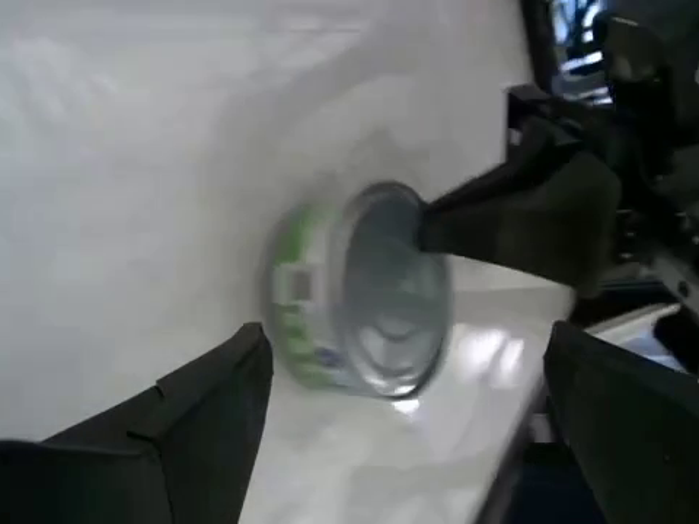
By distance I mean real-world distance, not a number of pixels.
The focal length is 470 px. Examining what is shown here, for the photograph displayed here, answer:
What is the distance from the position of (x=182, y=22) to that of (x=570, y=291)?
0.491m

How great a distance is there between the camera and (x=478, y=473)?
300 mm

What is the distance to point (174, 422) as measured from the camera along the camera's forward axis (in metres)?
0.064

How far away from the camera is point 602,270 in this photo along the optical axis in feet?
0.633

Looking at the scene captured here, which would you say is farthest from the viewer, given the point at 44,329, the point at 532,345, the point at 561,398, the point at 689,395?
the point at 532,345

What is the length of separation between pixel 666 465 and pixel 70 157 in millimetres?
147

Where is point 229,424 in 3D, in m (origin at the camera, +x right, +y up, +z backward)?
(-0.020, -0.028, -0.080)

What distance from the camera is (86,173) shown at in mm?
130

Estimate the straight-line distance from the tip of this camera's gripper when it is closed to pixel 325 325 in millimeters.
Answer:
61

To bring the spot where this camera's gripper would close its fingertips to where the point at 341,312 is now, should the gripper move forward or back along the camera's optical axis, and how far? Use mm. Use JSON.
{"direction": "forward", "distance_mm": 60}

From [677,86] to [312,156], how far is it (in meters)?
0.142

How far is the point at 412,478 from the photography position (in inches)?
9.51

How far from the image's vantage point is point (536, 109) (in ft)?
0.764

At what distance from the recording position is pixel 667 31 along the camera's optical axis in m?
0.161

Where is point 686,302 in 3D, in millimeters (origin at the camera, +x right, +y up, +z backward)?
(116, -14, -157)

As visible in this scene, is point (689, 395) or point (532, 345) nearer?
point (689, 395)

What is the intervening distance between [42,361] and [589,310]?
1.719ft

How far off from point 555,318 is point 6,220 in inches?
18.32

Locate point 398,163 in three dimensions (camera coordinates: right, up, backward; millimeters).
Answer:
(27, 54, -258)

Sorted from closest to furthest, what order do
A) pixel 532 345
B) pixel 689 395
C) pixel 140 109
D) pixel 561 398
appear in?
pixel 689 395
pixel 561 398
pixel 140 109
pixel 532 345

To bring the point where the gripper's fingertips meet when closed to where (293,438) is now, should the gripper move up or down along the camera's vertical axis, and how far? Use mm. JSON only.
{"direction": "down", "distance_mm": 47}

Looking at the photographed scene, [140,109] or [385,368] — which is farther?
[385,368]

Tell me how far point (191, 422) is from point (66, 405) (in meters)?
0.074

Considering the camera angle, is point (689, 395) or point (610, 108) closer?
point (689, 395)

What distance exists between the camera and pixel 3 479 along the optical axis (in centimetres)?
3.7

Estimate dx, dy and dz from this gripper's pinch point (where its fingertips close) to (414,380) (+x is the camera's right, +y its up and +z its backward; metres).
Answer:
(0.014, -0.030, -0.090)

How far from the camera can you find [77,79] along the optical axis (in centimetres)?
13.0
